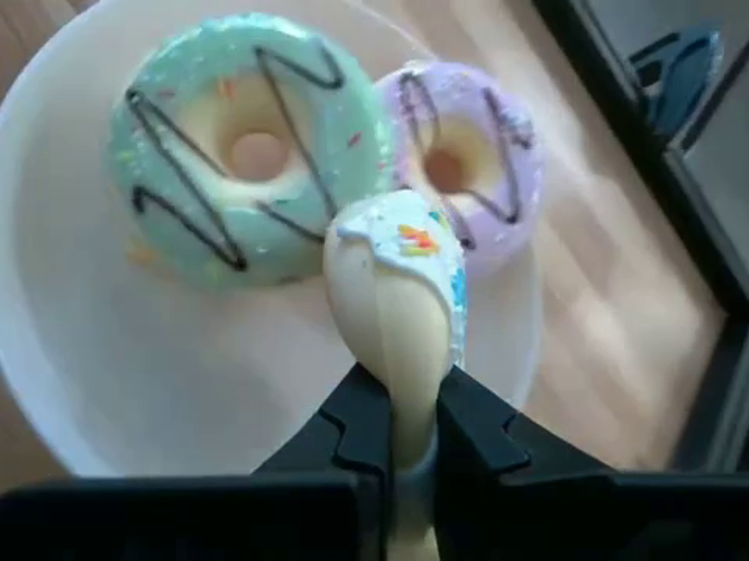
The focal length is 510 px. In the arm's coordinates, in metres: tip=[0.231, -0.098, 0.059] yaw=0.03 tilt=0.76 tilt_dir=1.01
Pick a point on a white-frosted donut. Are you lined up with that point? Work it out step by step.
White-frosted donut: at (394, 289)
Going straight down, the gripper lands at: (288, 384)
Error right in the picture ≈ -0.015 m (measured in the arm's xy plane; from this camera angle, the point appears right of the landing spot)
Error up in the picture ≈ 0.011 m
Picture right, in the arm's axes = (cos(yaw), sin(yaw)) = (cos(0.03), sin(0.03)) = (1.000, 0.030)
Picture up, in the arm's axes = (-sin(yaw), cos(yaw)) = (-0.030, 1.000)
Move = error right · picture right + error up · picture up = -0.015 · (1.000, 0.030) + 0.011 · (-0.030, 1.000) = (-0.015, 0.011) m
Target = tip + move = (0.231, -0.098) + (-0.015, 0.011) = (0.216, -0.087) m
Distance to move = √((-0.015)² + 0.011²) = 0.019 m
Lined up (within 0.02 m)? 0.019 < 0.02, so yes
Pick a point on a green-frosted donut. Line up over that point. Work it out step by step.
Green-frosted donut: at (241, 156)
Going straight down, the gripper lands at: (288, 384)
Error right in the picture ≈ -0.028 m
Error up in the picture ≈ 0.062 m
Picture right, in the arm's axes = (cos(yaw), sin(yaw)) = (cos(0.03), sin(0.03)) = (1.000, 0.030)
Picture up, in the arm's axes = (-sin(yaw), cos(yaw)) = (-0.030, 1.000)
Move = error right · picture right + error up · picture up = -0.028 · (1.000, 0.030) + 0.062 · (-0.030, 1.000) = (-0.030, 0.061) m
Target = tip + move = (0.231, -0.098) + (-0.030, 0.061) = (0.201, -0.037) m
Distance to move = √((-0.030)² + 0.061²) = 0.068 m
Lined up to begin with (within 0.02 m)? 0.068 ≥ 0.02, so no
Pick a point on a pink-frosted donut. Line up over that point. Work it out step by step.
Pink-frosted donut: at (467, 156)
Going straight down, the gripper lands at: (288, 384)
Error right in the picture ≈ 0.057 m
Error up in the picture ≈ 0.084 m
Picture right, in the arm's axes = (cos(yaw), sin(yaw)) = (cos(0.03), sin(0.03)) = (1.000, 0.030)
Picture up, in the arm's axes = (-sin(yaw), cos(yaw)) = (-0.030, 1.000)
Move = error right · picture right + error up · picture up = 0.057 · (1.000, 0.030) + 0.084 · (-0.030, 1.000) = (0.054, 0.086) m
Target = tip + move = (0.231, -0.098) + (0.054, 0.086) = (0.285, -0.012) m
Distance to move = √(0.054² + 0.086²) = 0.102 m
Lined up to begin with (within 0.02 m)? 0.102 ≥ 0.02, so no
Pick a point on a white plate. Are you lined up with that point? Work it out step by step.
White plate: at (53, 374)
Going straight down, the gripper lands at: (288, 384)
Error right in the picture ≈ -0.068 m
Error up in the picture ≈ 0.000 m
Picture right, in the arm's axes = (cos(yaw), sin(yaw)) = (cos(0.03), sin(0.03)) = (1.000, 0.030)
Picture up, in the arm's axes = (-sin(yaw), cos(yaw)) = (-0.030, 1.000)
Move = error right · picture right + error up · picture up = -0.068 · (1.000, 0.030) + 0.000 · (-0.030, 1.000) = (-0.068, -0.002) m
Target = tip + move = (0.231, -0.098) + (-0.068, -0.002) = (0.163, -0.100) m
Distance to move = √((-0.068)² + (-0.002)²) = 0.068 m
Lined up (within 0.02 m)? 0.068 ≥ 0.02, so no
